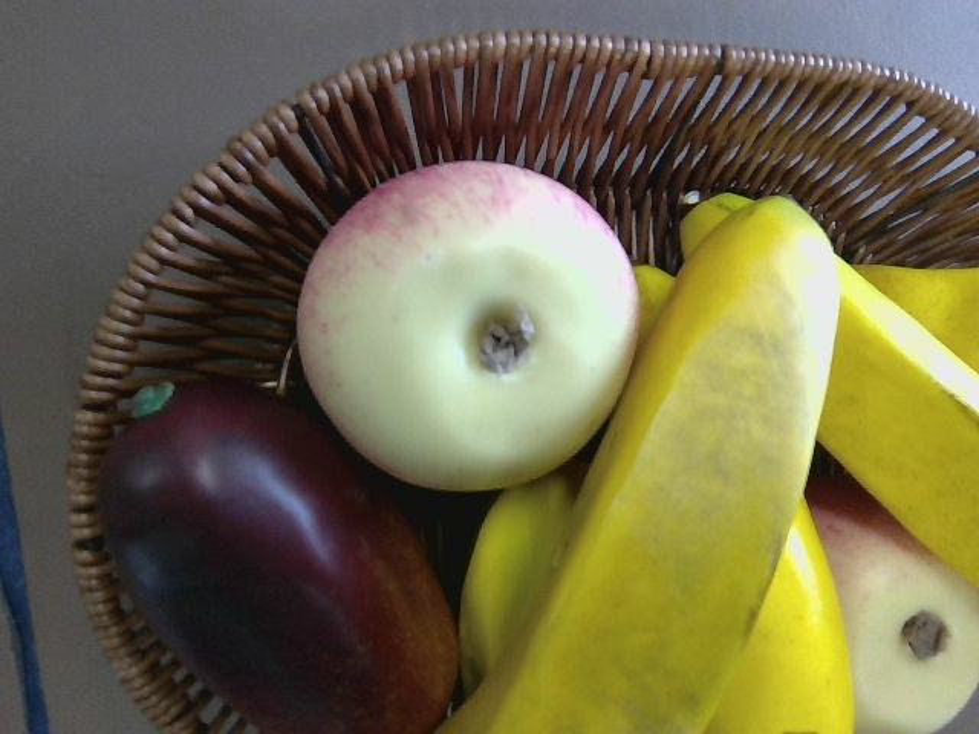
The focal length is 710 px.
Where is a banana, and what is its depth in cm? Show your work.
Location: (695, 480)
Opposite edges: (595, 456), (778, 552)
Size in the image = sqrt((778 - 595)**2 + (552 - 456)**2) = 207 px
Physical size ~ 4.0 cm
Depth = focal length * physical size / size in the image = 710 * 4.0 / 207 = 13.7 cm
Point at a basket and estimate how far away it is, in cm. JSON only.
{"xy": [640, 123], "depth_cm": 19.5}
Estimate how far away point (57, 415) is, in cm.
19.6
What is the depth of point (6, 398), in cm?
19.2
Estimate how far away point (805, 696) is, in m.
0.155
